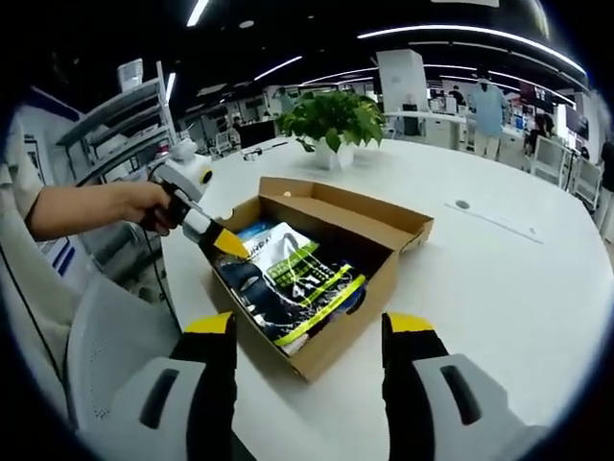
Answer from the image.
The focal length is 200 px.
Query: Using depth, how far is the potted plant seen at (337, 120) from the box seen at (354, 312)?
Result: Around 0.571 metres
Query: Point (456, 172) is how far from the camera?
Result: Around 0.542 metres
Query: Depth comparison between the potted plant seen at (337, 120) and the box seen at (354, 312): which is farther?
Result: The potted plant
Query: What's the camera depth reading for the pouch seen at (296, 282)?
Result: Around 0.215 metres
Query: Measure point (402, 241) to the pouch seen at (296, 282), straight line.
Result: Around 0.161 metres
Query: What's the spatial distance between point (252, 293) and point (204, 185)?
Result: Around 0.181 metres
Query: Looking at this photo, what's the depth of point (402, 241)?
Result: Around 0.267 metres
Query: i need the depth for point (366, 361)
Result: Around 0.184 metres
